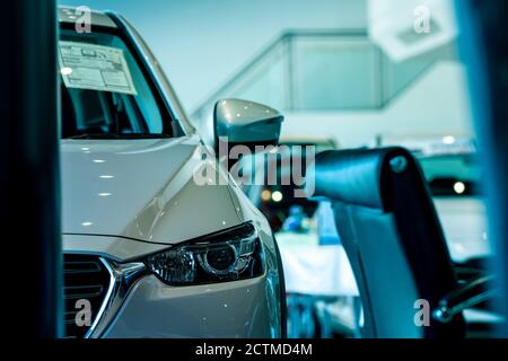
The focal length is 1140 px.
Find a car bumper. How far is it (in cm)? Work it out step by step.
Position in the image: (198, 311)
Opposite edges: (114, 316), (277, 307)
Apparent size = √((277 - 114)² + (316 - 307)²) = 163 px
True size ≈ 61.3 cm
Distance = focal length × true size / apparent size = 1140 × 61.3 / 163 = 428.7 cm
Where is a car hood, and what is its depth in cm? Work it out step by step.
Position in the image: (140, 191)
Opposite edges: (63, 179), (233, 204)
Apparent size = √((233 - 63)² + (204 - 179)²) = 172 px
True size ≈ 68.4 cm
Distance = focal length × true size / apparent size = 1140 × 68.4 / 172 = 453.3 cm
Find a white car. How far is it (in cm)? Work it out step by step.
Position in the image: (156, 200)
Opposite edges: (72, 8), (208, 335)
Apparent size = √((208 - 72)² + (335 - 8)²) = 354 px
True size ≈ 140.2 cm
Distance = focal length × true size / apparent size = 1140 × 140.2 / 354 = 451.5 cm
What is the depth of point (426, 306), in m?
4.228
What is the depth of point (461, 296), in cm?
410.4
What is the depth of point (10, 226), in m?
2.478
